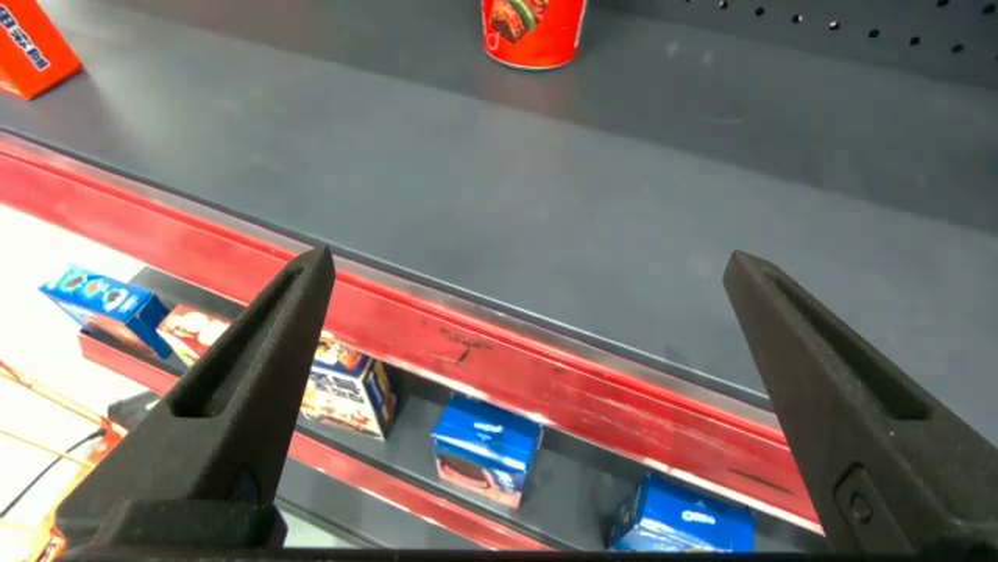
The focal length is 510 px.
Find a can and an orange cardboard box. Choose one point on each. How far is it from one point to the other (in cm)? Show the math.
Can: at (532, 28), depth: about 28.8 cm
Orange cardboard box: at (39, 61), depth: about 26.5 cm
Difference across the image: about 26.1 cm
Depth difference = 28.8 - 26.5 = 2.3 cm
Straight-line distance = sqrt(difference across the image^2 + depth difference^2) = sqrt(26.1^2 + 2.3^2) = 26.2 cm
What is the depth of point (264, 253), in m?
0.228
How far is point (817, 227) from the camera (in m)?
0.232
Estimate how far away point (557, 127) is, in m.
0.272
